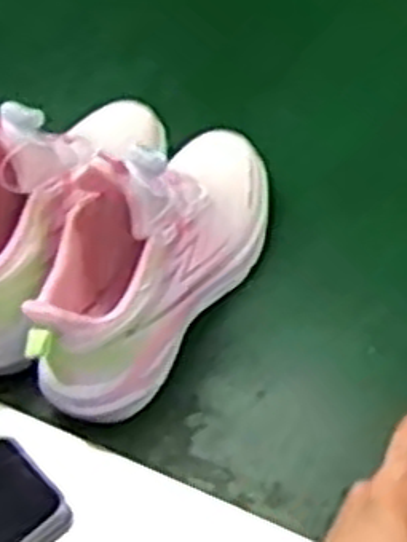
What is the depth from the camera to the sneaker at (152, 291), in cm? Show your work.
Opposite edges: (247, 138), (46, 399)
Actual size across the view ≈ 22.7 cm
Apparent size = sqrt((247 - 46)^2 + (399 - 138)^2) = 329 px
Focal length ≈ 1010 px
Distance from the camera = focal length * actual size / apparent size = 1010 * 22.7 / 329 = 69.7 cm
